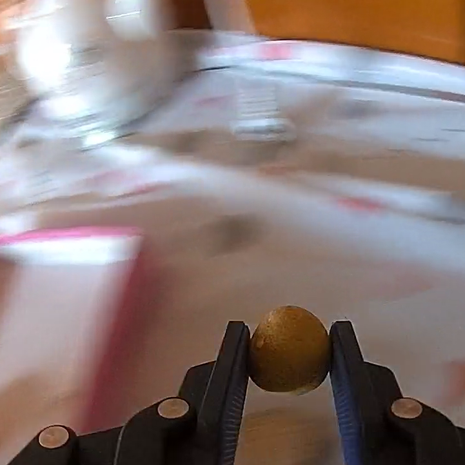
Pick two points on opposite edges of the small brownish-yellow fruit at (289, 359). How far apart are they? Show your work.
Real span: about 2.5 cm
Opposite edges: (288, 393), (292, 305)
Apparent span = sqrt((292 - 288)^2 + (393 - 305)^2) = 88 px
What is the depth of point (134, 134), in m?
0.357
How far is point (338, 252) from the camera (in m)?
0.222
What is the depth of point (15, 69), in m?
0.462
